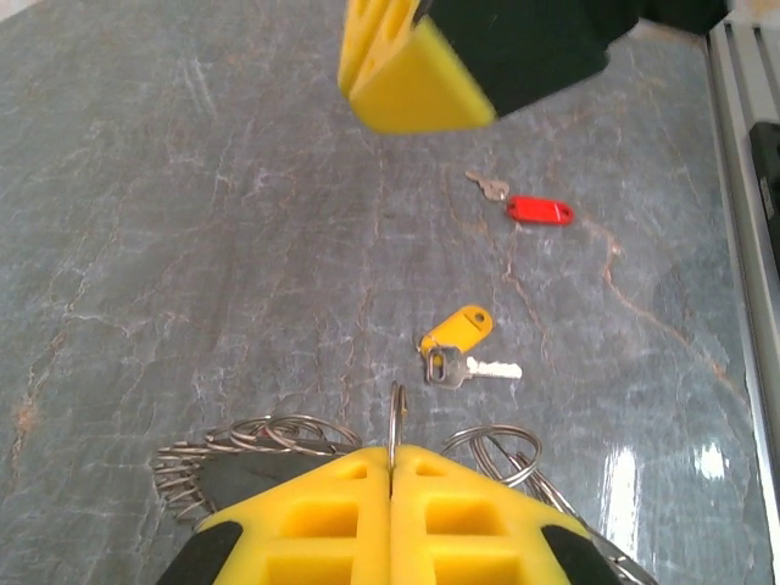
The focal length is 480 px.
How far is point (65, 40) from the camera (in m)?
0.476
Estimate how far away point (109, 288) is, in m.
0.292
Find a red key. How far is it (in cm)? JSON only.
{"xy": [531, 210], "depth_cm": 33.6}
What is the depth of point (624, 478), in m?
0.231
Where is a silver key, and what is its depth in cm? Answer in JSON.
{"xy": [451, 368], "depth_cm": 26.5}
